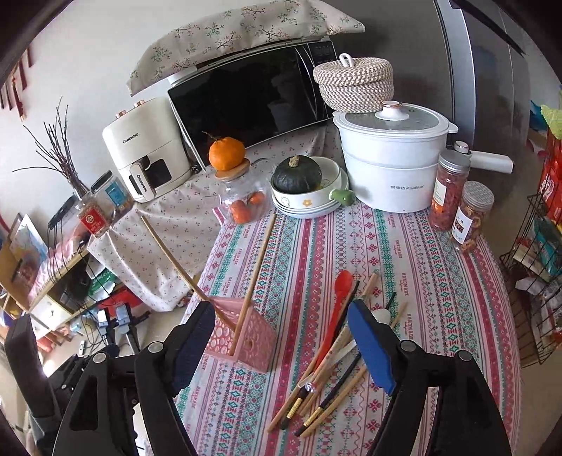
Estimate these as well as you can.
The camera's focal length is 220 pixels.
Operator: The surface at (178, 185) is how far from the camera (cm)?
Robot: 57.7 centimeters
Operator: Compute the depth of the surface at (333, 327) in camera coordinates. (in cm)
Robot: 27.8 centimeters
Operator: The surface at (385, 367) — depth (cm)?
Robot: 6.7 centimeters
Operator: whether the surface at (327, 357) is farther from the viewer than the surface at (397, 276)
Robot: no
